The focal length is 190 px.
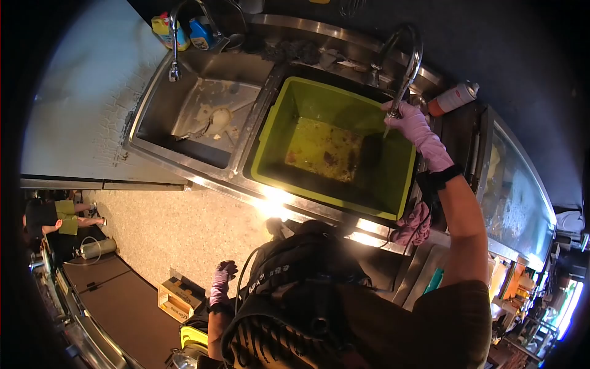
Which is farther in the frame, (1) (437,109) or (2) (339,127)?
(2) (339,127)

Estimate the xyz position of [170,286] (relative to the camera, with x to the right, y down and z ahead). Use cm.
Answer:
(-108.1, 75.4, 103.3)

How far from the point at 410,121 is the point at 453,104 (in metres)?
0.30

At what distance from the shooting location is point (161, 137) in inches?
28.17

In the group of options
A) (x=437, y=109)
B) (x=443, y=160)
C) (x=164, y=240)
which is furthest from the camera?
(x=164, y=240)

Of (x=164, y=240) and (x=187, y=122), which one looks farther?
(x=164, y=240)

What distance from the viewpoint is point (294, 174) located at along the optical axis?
767mm

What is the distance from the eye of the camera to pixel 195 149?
745mm

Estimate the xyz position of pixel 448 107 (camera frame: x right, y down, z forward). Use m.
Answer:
(0.455, -0.268, 0.447)

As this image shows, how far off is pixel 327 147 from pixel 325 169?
90 millimetres

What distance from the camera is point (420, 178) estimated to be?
35.7cm

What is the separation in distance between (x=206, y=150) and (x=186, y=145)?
0.387ft

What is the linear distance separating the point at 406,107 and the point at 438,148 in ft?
0.38

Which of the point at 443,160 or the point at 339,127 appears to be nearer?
the point at 443,160

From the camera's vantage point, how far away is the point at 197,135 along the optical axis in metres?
0.74

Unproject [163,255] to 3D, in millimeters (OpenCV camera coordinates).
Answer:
(-1230, 560, 1175)

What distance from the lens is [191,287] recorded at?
1.17 metres

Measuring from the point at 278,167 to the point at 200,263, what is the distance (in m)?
1.05

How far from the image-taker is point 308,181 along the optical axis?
30.04 inches

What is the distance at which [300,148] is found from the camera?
0.76m

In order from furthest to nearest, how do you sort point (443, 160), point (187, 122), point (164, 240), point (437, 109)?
point (164, 240) > point (187, 122) > point (437, 109) > point (443, 160)

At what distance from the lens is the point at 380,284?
66.0 cm

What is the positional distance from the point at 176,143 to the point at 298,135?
0.60 metres
